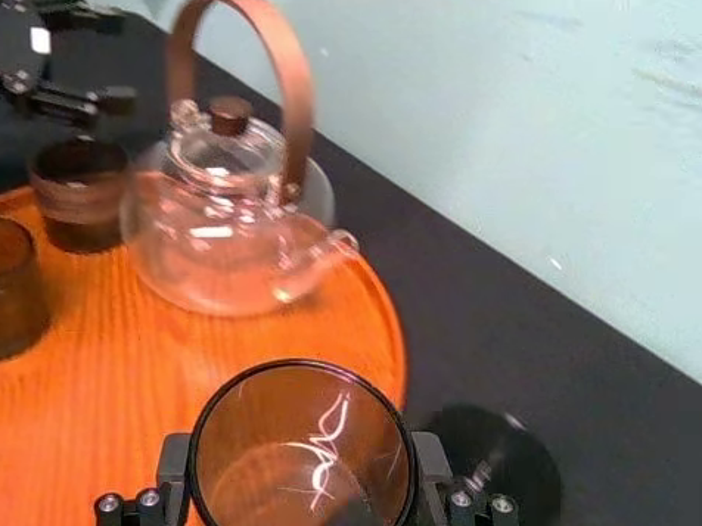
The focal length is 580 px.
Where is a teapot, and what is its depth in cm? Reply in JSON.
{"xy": [226, 214], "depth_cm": 34.2}
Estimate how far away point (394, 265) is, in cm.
44.2
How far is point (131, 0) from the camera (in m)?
0.863
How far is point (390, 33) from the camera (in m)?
0.496
